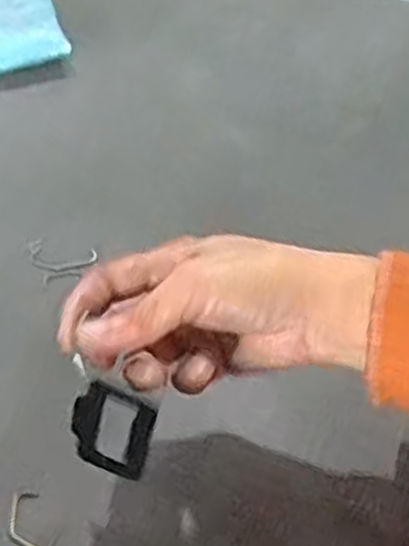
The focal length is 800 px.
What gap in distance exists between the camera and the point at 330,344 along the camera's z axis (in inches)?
13.85

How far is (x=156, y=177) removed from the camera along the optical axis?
1.842 feet

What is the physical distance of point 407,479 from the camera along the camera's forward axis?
0.40 m

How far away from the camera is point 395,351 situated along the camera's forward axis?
1.098 feet

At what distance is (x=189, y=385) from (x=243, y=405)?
7.7 centimetres

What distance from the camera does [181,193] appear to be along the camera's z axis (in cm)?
55.5

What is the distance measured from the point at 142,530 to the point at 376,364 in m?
0.14

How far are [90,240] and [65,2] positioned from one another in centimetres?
29.6

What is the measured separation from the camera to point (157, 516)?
1.282ft

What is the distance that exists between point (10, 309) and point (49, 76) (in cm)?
23.3

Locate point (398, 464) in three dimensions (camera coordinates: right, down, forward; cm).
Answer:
(10.1, 9.9, 40.3)

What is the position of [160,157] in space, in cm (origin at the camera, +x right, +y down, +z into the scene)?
(-2.9, -7.8, 57.5)

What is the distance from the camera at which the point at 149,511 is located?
15.49 inches

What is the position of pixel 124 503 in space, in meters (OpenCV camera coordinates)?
(-0.040, 0.115, 0.398)

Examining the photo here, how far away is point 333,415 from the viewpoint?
422mm

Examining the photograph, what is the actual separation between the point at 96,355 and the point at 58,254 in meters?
0.18

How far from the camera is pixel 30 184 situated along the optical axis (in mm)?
573
